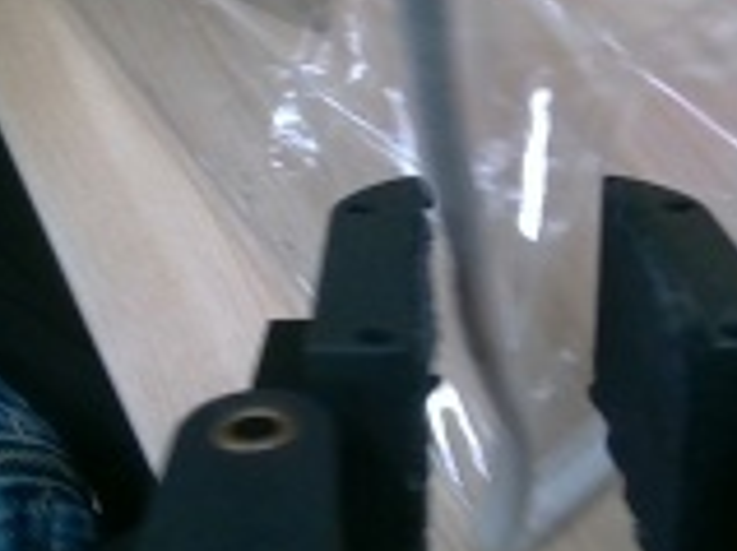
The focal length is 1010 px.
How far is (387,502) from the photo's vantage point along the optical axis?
0.08 m

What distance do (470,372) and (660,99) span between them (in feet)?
0.27

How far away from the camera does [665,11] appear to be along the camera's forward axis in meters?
0.24

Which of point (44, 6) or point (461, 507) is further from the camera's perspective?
point (44, 6)

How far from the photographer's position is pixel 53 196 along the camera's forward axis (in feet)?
0.81

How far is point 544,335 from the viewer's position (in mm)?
207

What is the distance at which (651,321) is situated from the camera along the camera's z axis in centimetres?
8.3

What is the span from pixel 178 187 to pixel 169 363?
0.150 feet

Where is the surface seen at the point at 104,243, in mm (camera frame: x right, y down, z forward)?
(-61, -8, 237)

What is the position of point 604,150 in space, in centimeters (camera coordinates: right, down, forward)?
(5.4, -2.9, 22.6)

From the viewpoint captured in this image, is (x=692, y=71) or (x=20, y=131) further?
(x=20, y=131)

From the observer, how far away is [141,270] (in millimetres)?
231

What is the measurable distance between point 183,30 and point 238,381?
10.5 centimetres

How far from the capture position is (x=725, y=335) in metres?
0.07

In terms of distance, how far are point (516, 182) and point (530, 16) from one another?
0.173 feet

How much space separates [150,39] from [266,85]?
3.8cm

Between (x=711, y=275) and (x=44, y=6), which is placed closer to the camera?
(x=711, y=275)

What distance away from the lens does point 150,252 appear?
233 millimetres

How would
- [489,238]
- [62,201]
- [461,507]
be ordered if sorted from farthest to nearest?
[62,201]
[489,238]
[461,507]

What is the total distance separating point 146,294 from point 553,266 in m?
0.09

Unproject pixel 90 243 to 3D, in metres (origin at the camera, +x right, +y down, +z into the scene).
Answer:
(-0.064, -0.008, 0.237)

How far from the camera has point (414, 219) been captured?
95mm

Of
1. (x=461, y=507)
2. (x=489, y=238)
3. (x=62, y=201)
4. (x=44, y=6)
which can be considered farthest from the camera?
(x=44, y=6)
